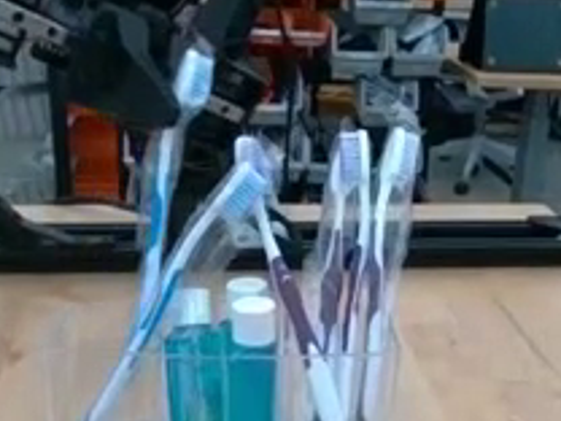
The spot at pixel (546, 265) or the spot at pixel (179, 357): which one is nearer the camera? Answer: the spot at pixel (179, 357)
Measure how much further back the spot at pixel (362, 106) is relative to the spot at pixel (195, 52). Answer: 183.9cm
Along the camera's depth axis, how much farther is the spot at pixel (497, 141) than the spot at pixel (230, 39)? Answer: 323.7cm
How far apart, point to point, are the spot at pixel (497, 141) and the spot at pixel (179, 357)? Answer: 353.4cm
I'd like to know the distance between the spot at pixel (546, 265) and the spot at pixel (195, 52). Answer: 41.5cm
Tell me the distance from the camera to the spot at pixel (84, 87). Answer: 49.2cm
